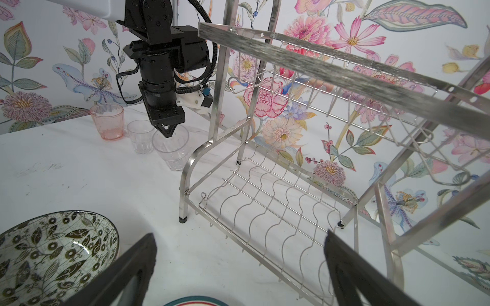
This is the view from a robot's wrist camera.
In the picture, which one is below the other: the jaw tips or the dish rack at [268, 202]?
The jaw tips.

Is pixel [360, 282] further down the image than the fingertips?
Yes.

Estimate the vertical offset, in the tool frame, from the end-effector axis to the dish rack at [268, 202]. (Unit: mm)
Down: 234mm.

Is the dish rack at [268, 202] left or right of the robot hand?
Right.

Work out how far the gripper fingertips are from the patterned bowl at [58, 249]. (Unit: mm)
284mm.

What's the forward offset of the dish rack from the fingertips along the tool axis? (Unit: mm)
269mm.

